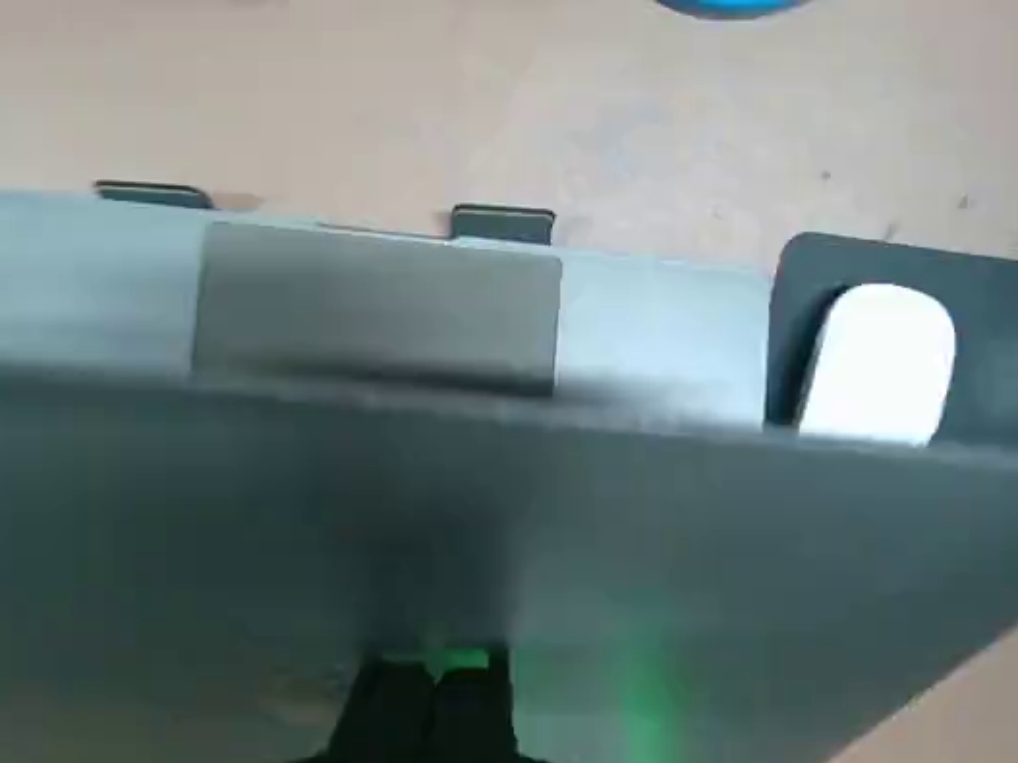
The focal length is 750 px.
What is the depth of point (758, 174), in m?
0.305
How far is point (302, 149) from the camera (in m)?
0.297
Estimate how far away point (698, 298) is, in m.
0.290
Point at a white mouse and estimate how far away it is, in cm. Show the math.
Location: (874, 362)
Edge pixels: (814, 352), (950, 379)
Apparent size = √((950 - 814)² + (379 - 352)²) = 139 px
Actual size ≈ 5.9 cm
Depth = focal length · actual size / apparent size = 750 · 5.9 / 139 = 31.8 cm
